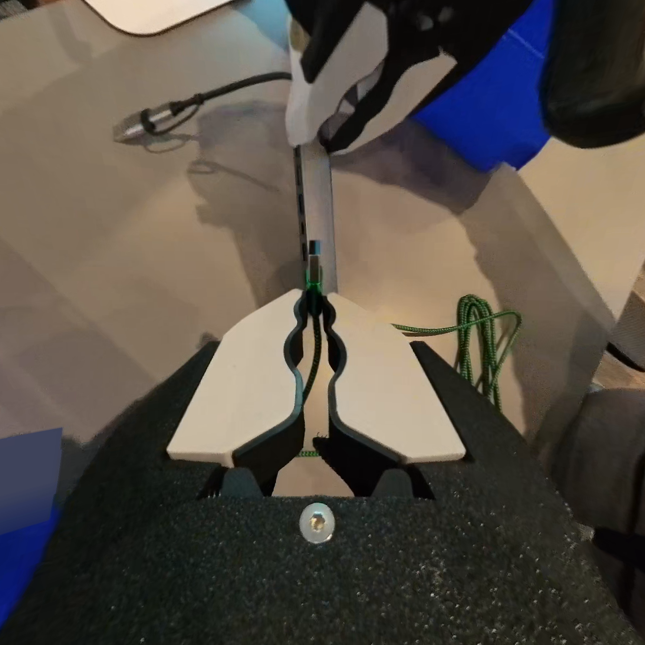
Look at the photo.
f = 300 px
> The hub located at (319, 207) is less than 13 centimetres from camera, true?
no
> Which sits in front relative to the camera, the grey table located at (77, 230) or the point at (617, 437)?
the grey table located at (77, 230)
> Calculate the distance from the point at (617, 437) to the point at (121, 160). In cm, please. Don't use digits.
forty-seven centimetres
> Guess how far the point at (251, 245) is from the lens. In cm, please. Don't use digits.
twenty-four centimetres
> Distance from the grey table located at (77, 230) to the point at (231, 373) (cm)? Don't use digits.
twenty-one centimetres
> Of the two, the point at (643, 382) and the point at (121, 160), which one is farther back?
the point at (643, 382)
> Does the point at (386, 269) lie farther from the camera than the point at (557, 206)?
no
